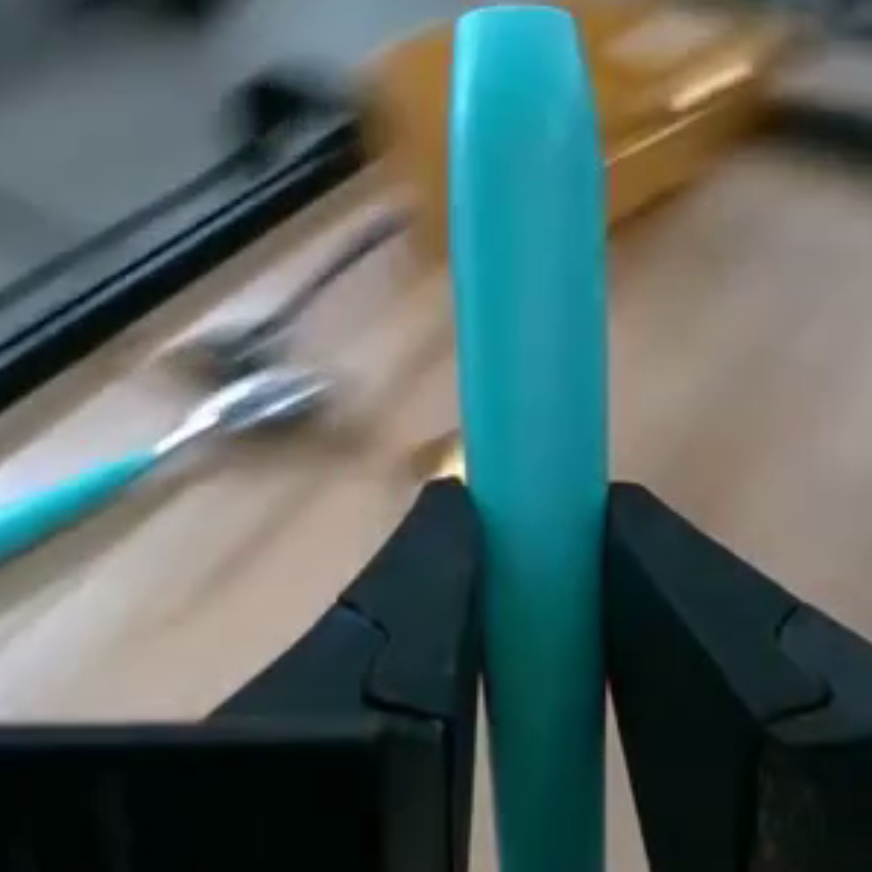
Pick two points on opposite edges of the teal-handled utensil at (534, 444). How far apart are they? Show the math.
Actual span: about 1.4 cm
Edge pixels: (467, 447), (608, 442)
Span in the image = sqrt((608 - 467)^2 + (447 - 442)^2) = 141 px
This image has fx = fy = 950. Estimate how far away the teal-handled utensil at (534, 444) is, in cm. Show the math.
Depth = focal length * actual span / span in the image = 950 * 1.4 / 141 = 9.4 cm
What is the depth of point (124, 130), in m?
2.709
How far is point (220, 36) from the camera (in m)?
3.303
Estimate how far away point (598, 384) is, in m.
0.097
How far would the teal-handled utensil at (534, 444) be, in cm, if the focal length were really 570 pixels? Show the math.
Depth = focal length * actual span / span in the image = 570 * 1.4 / 141 = 5.7 cm
